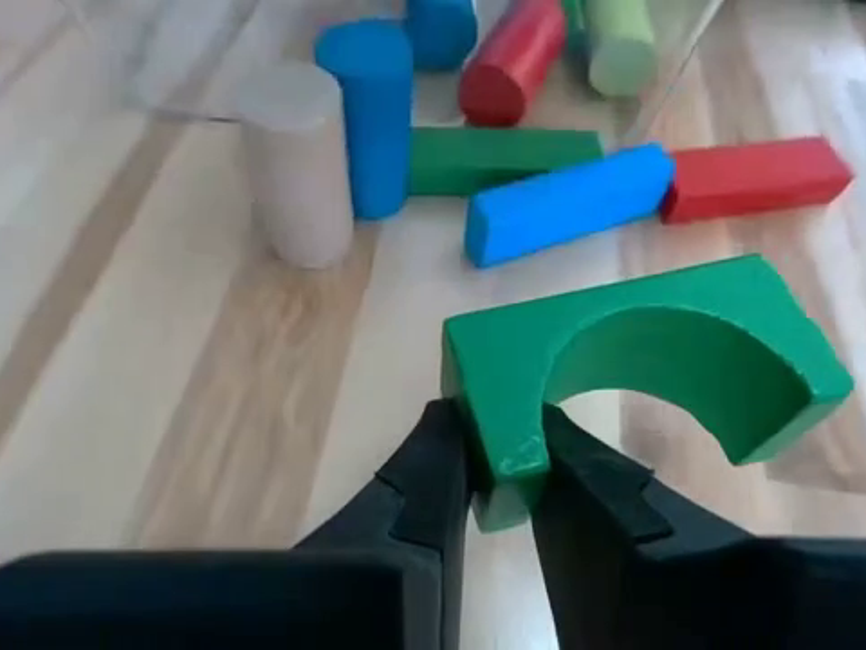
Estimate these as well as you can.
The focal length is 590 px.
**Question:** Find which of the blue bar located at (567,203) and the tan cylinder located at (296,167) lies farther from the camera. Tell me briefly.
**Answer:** Probably the blue bar.

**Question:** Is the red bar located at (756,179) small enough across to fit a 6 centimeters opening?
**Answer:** yes

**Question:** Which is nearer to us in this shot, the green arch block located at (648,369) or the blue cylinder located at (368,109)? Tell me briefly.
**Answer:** Looks like the green arch block.

